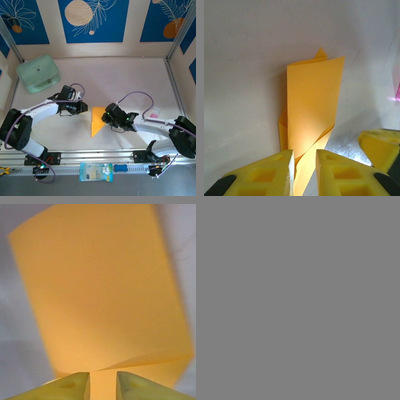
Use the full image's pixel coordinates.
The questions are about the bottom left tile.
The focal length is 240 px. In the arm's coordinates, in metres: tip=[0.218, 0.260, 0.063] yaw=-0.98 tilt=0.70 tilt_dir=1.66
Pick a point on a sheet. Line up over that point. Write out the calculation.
Sheet: at (101, 286)
Where the gripper would land: (155, 348)
Error right in the image ≈ -0.034 m
Error up in the image ≈ 0.032 m
Image right, in the arm's axes = (cos(yaw), sin(yaw)) = (cos(-0.98), sin(-0.98)) = (0.557, -0.830)
Image up, in the arm's axes = (-sin(yaw), cos(yaw)) = (0.830, 0.557)
Move = error right * image right + error up * image up = -0.034 * (0.557, -0.830) + 0.032 * (0.830, 0.557) = (0.008, 0.046) m
New position = tip + move = (0.218, 0.260) + (0.008, 0.046) = (0.226, 0.306) m
Length of the move = sqrt(0.008^2 + 0.046^2) = 0.047 m
Lined up before moving (within 0.02 m)? 0.047 >= 0.02, so no
